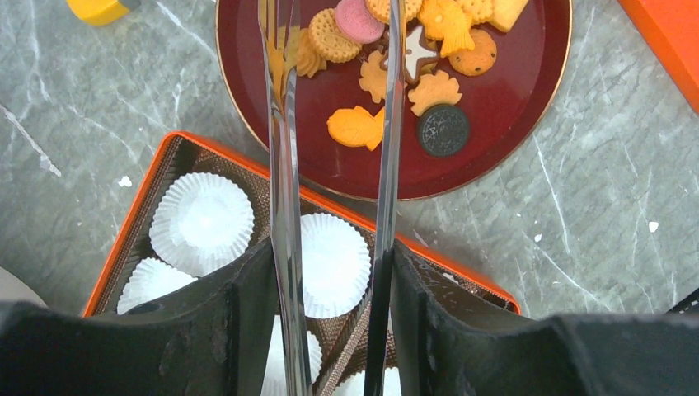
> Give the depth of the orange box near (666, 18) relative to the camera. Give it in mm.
approximately 313 millimetres
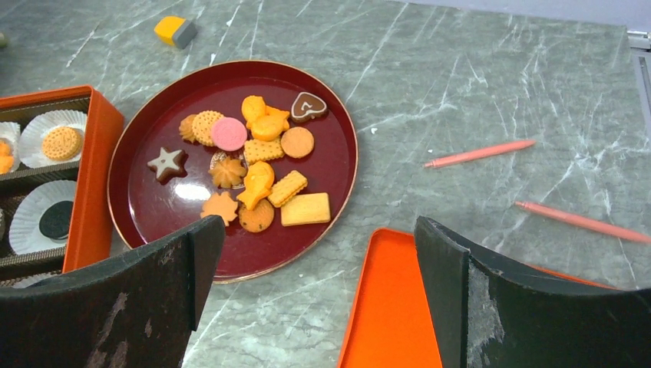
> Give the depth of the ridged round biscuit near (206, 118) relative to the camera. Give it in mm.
approximately 425 millimetres
